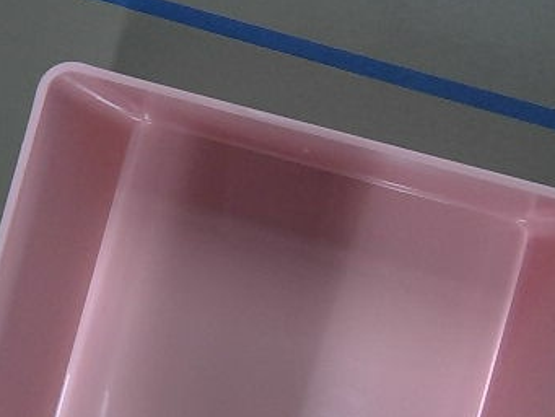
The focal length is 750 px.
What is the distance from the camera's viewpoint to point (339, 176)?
0.41 m

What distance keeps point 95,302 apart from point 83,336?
2.0cm

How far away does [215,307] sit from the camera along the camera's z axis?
41.6cm

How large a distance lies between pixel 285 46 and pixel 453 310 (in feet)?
0.56

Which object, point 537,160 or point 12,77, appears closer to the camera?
point 537,160

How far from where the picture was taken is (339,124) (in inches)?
16.22

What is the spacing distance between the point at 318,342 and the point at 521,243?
4.74 inches

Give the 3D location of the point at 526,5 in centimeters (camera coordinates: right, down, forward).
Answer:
(13.3, -10.9, 40.1)

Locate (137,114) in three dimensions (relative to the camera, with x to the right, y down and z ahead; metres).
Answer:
(-0.076, -0.051, 0.408)

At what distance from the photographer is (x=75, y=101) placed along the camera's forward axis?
1.146 ft

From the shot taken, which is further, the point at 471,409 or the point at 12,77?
the point at 12,77

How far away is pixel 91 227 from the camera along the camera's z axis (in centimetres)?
40.5

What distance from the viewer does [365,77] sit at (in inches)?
16.16

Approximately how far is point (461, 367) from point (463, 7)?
0.633ft

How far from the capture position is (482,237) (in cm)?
39.9

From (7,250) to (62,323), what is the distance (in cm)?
8.6

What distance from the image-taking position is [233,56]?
1.374ft

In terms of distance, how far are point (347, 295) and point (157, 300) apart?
10.6cm

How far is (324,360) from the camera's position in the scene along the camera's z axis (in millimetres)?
408

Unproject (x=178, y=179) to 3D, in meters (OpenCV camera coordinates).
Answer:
(-0.055, -0.016, 0.419)
